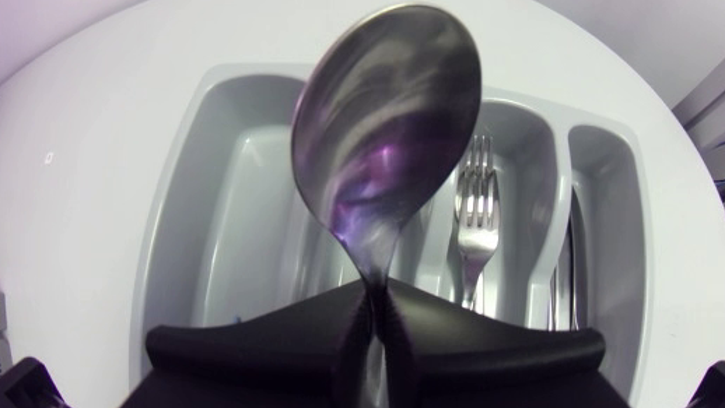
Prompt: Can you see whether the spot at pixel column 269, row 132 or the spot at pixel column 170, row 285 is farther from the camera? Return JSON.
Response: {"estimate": "spot at pixel column 269, row 132"}

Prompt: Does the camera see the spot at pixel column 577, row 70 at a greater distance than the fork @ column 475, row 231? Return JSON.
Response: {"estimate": true}

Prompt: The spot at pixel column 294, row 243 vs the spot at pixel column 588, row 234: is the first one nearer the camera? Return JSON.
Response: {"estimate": true}

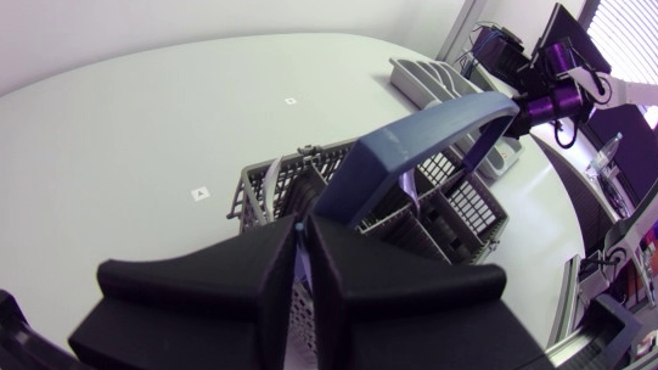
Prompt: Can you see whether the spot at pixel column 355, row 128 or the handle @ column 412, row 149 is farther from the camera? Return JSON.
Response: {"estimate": "spot at pixel column 355, row 128"}

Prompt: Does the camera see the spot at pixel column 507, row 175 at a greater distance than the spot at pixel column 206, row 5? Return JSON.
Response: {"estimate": true}

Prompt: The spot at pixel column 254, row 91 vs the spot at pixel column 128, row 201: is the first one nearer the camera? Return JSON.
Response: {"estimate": false}

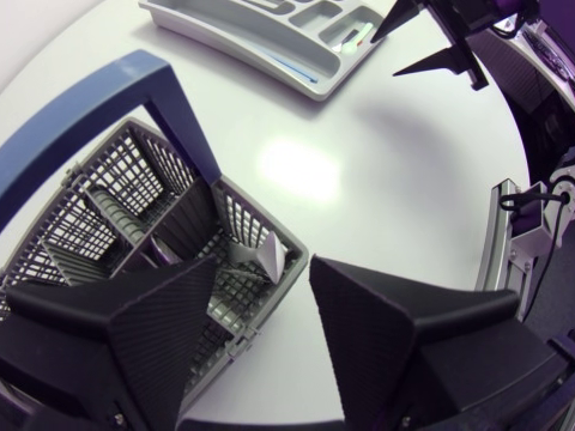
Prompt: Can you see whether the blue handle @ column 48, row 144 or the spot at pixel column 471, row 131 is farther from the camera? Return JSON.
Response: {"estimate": "spot at pixel column 471, row 131"}

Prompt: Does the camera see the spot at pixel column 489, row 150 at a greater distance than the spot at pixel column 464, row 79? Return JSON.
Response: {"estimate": false}

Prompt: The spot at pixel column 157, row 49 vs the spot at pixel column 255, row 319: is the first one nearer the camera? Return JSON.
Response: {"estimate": false}

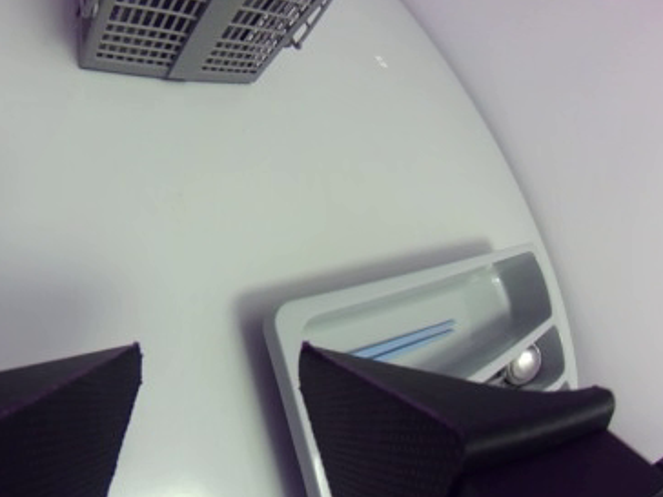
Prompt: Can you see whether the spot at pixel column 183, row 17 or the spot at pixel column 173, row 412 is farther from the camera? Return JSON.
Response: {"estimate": "spot at pixel column 183, row 17"}

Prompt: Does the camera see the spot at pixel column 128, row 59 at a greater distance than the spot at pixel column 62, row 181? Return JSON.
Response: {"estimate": true}

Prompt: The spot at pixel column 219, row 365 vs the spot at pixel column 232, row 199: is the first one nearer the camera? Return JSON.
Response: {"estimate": true}

